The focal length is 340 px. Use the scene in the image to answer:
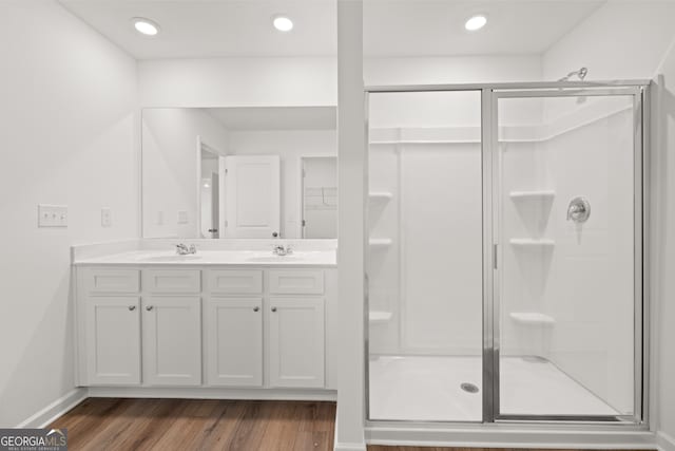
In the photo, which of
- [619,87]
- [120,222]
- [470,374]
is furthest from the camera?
[120,222]

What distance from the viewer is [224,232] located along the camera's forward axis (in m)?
2.71

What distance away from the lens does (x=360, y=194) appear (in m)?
1.62

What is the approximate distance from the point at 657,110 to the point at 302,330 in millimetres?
2227

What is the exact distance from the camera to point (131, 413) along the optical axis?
79.7 inches

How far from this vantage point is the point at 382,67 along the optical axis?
2.65 meters

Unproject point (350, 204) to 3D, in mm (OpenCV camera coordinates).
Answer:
(64, -102, 1620)

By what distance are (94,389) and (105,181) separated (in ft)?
4.60

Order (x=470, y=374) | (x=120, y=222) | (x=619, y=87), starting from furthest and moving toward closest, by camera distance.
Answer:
(x=120, y=222), (x=470, y=374), (x=619, y=87)

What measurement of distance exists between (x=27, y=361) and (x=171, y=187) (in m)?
1.43

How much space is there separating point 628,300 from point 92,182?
3313 mm

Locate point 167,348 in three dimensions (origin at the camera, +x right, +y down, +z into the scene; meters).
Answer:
(-1.07, 0.77, 2.12)

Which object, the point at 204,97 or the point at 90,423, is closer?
the point at 90,423

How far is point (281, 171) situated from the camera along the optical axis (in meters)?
2.64

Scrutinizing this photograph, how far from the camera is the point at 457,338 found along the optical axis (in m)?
2.17

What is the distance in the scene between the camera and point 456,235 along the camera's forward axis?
2045 mm

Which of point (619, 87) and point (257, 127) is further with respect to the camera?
point (257, 127)

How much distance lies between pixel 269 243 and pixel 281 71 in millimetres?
1354

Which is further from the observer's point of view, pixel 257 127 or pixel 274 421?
pixel 257 127

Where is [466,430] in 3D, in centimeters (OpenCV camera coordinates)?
(67, 106, 174)

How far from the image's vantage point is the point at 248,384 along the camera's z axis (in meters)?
2.09

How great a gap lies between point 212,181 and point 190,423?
168cm

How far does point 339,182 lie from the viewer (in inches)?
64.2
